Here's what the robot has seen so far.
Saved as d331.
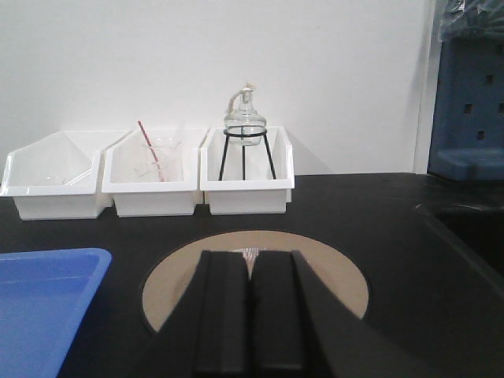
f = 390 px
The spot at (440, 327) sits 394 mm from the camera.
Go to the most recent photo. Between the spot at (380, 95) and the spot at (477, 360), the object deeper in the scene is the spot at (380, 95).
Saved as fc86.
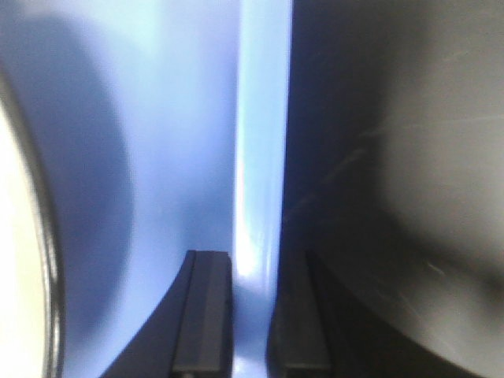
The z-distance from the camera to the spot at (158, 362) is 68 mm.
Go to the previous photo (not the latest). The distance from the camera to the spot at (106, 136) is 827 mm.
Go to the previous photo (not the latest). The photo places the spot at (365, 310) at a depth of 356 mm.
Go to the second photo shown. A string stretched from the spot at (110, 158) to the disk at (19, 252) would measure 44 mm.
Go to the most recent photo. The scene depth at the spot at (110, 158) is 147 mm.
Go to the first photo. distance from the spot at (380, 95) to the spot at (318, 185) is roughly 230 mm
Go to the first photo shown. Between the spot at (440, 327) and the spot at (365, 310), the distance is 99 mm.
